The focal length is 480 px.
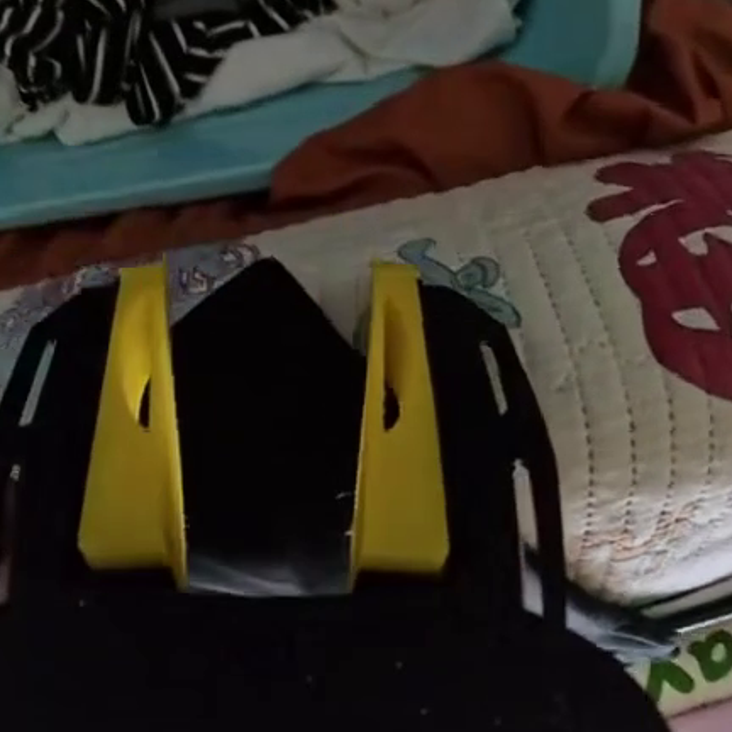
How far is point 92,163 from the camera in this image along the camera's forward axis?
13.23 inches

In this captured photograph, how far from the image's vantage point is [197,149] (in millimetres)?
319

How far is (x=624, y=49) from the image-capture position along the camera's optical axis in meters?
0.22

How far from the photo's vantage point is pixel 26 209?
32.1cm

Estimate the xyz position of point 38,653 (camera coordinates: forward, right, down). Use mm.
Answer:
(42, -35, 35)

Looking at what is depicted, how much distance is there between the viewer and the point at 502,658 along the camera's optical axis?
52 mm

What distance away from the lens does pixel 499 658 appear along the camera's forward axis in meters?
0.05

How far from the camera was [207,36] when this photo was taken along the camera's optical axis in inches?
11.88

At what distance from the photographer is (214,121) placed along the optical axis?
0.34 meters

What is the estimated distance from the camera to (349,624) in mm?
53
